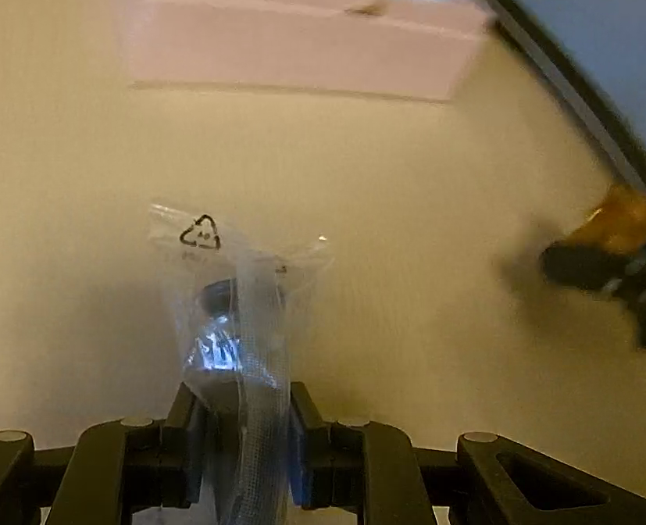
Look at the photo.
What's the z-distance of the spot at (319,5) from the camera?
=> ~0.263 m
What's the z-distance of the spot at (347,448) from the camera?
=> ~0.106 m
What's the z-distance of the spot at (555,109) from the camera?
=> ~0.434 m
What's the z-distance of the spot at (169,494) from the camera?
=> ~0.095 m
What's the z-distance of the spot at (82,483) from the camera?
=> ~0.075 m
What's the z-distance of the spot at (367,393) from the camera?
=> ~0.218 m
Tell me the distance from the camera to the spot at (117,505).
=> ~0.071 m
